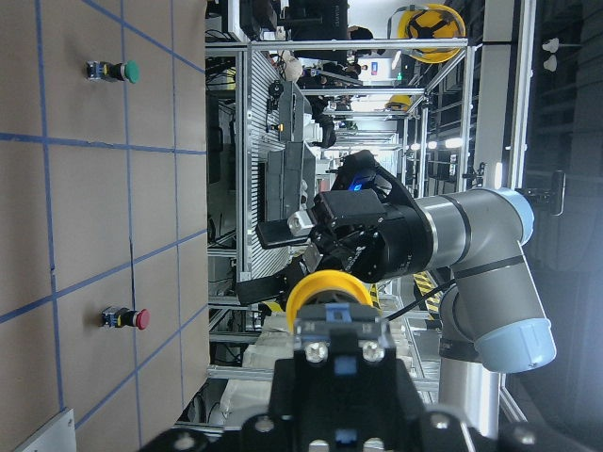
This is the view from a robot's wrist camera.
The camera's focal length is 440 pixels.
Prompt: which is nearer, pixel (20, 43) or pixel (368, 278)
Response: I'd say pixel (368, 278).

Prompt: Estimate, in the real 3D scene, the distance from pixel (299, 349) to pixel (65, 169).
Response: Just about 697 mm.

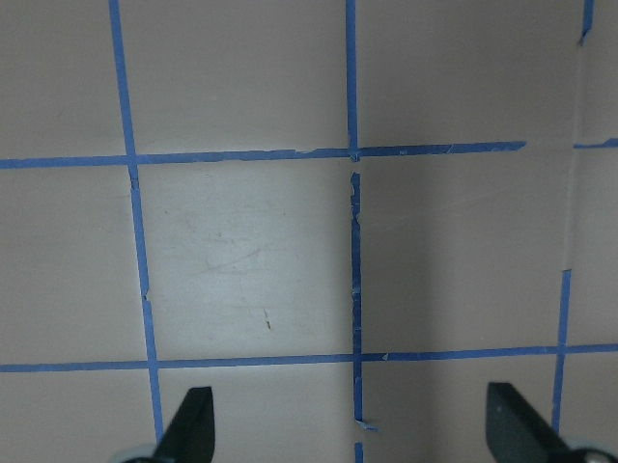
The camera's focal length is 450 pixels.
Prompt: which is nearer, pixel (2, 432) or pixel (536, 88)
Response: I'd say pixel (536, 88).

Prompt: Estimate, in the real 3D scene, the distance from pixel (2, 432) to pixel (302, 176).
Response: Just about 481 mm.

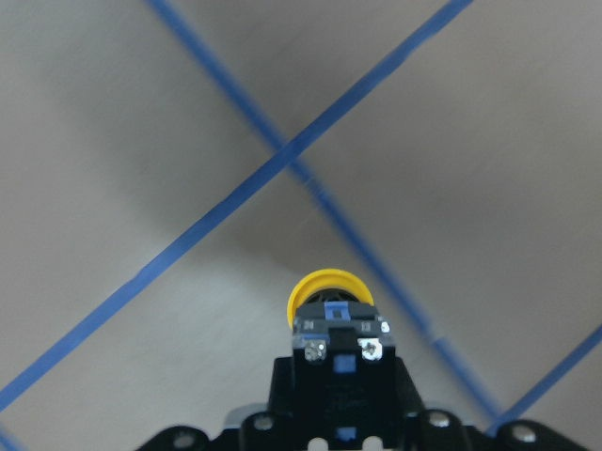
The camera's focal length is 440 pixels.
Prompt: Estimate, in the real 3D scene, the distance from pixel (100, 334) to pixel (555, 59).
Response: Just about 363 mm.

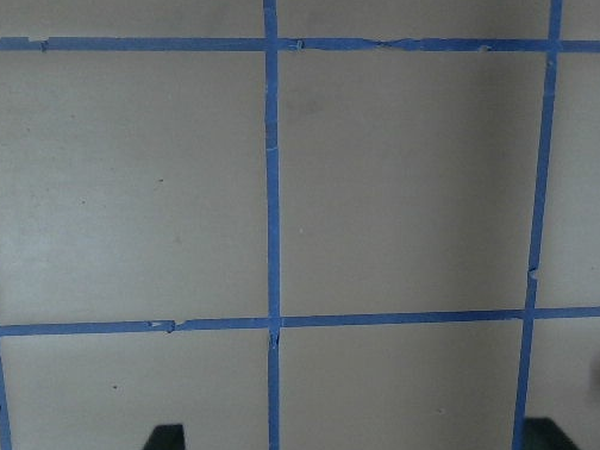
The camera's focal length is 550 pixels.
Prompt: Estimate, in the real 3D scene, the distance from pixel (243, 410) to pixel (361, 332).
Response: Just about 132 mm.

